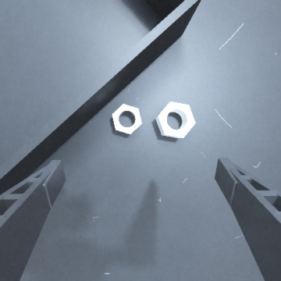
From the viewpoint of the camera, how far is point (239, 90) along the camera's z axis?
220mm

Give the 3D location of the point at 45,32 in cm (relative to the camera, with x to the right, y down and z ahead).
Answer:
(-9.4, -10.6, 20.1)

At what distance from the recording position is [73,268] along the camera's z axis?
0.664ft

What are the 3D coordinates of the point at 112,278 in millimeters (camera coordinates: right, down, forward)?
(-28, 139, 205)

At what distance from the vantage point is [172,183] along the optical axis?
0.697 feet

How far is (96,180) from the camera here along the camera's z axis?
20.6 cm

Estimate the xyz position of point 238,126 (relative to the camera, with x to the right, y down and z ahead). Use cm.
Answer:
(10.5, -1.5, 22.0)

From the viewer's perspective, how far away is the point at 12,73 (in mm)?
198

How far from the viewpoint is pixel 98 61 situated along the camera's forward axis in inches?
8.08

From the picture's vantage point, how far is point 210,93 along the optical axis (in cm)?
21.8

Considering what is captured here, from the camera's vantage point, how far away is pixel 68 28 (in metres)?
0.203

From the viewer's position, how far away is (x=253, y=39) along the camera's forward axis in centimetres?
22.3
